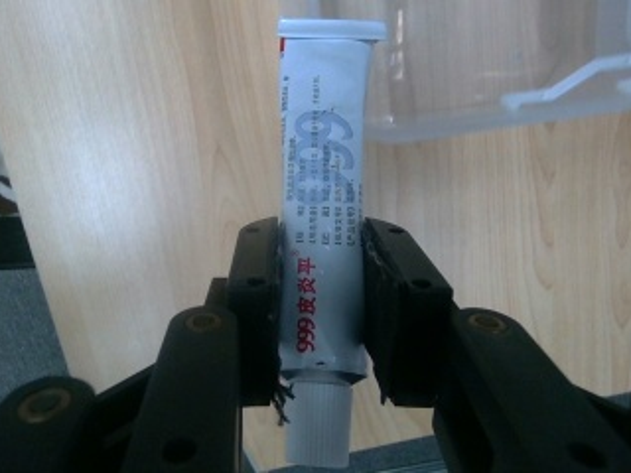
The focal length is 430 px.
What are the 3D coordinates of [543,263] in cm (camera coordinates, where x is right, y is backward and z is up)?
(16.7, -33.2, -2.0)

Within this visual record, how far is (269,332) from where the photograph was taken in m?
0.077

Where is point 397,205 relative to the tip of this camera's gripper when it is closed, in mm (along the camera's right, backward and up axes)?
(56, -184, 27)

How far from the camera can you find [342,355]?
0.305ft

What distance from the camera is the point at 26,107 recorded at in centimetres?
23.4

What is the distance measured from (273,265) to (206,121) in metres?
0.197

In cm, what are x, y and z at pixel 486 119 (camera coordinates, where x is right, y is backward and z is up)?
(11.2, -29.3, 7.8)

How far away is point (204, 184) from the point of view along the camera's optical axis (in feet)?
0.873

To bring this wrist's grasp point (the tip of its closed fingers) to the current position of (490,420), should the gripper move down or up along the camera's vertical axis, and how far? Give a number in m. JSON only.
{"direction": "down", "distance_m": 0.018}

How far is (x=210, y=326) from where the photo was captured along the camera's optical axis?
7.0cm

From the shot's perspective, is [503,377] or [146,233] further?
[146,233]

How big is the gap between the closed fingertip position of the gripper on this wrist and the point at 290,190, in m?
0.022

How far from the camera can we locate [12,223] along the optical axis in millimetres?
384

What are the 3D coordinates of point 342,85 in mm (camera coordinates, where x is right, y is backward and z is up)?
(6, -105, 37)

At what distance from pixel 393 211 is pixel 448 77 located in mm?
92

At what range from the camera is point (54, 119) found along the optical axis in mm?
239

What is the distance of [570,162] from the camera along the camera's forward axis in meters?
0.314

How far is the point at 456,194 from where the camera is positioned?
0.303 meters

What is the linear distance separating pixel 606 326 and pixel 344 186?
350mm

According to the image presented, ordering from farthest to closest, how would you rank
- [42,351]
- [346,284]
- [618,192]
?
1. [42,351]
2. [618,192]
3. [346,284]

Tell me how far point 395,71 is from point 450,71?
0.037m

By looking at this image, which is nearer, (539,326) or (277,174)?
(277,174)

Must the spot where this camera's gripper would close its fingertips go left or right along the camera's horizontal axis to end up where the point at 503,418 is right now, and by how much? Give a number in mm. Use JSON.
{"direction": "right", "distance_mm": 25}

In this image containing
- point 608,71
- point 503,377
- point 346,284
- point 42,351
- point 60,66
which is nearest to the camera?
point 503,377

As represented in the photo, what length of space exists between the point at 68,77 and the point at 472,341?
0.260m

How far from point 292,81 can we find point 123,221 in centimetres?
19.7

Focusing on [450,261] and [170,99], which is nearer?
[170,99]
